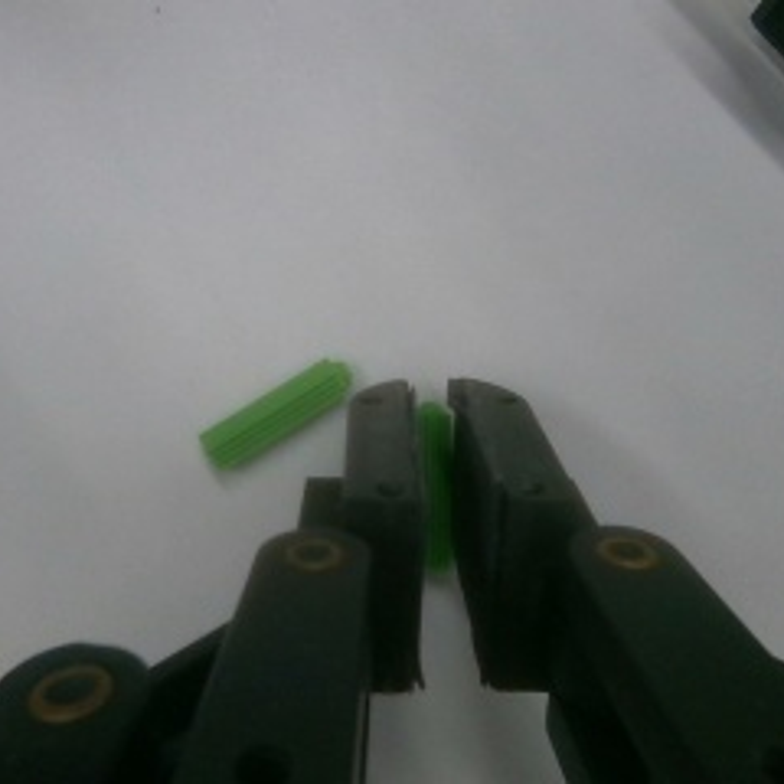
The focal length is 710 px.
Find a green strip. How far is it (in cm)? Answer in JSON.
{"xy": [249, 432], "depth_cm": 11.0}
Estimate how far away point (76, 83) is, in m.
0.126
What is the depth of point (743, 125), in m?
0.121
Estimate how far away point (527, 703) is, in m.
0.106
